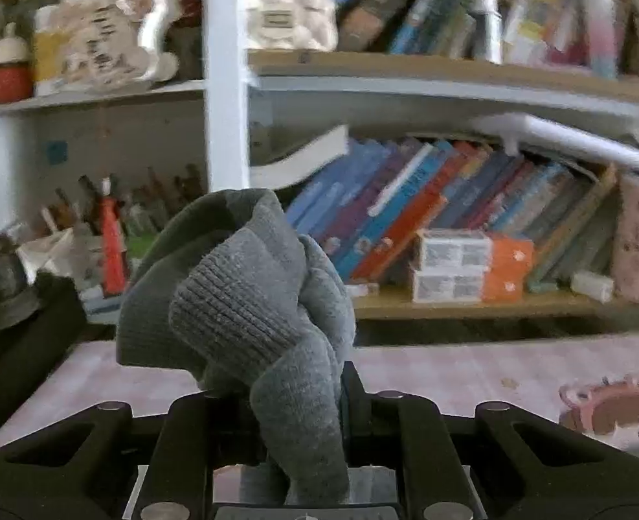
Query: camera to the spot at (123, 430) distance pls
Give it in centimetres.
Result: 8.6 cm
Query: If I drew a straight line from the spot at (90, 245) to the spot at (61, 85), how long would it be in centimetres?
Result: 27.7 cm
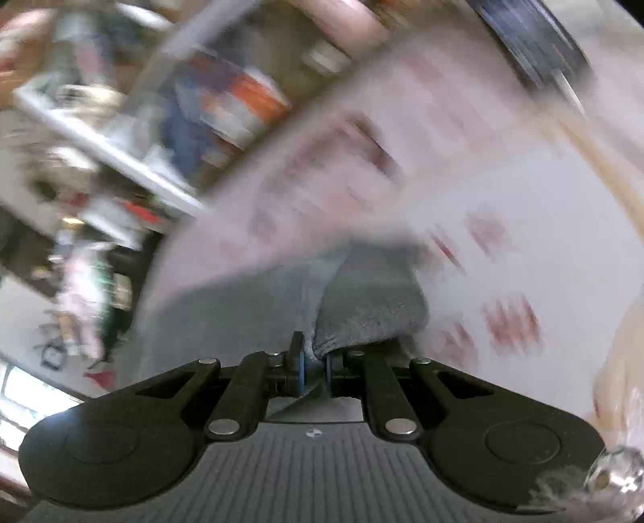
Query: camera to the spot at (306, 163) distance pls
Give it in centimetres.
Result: 41.1 cm
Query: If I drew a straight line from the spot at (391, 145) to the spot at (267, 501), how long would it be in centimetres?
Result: 31.7 cm
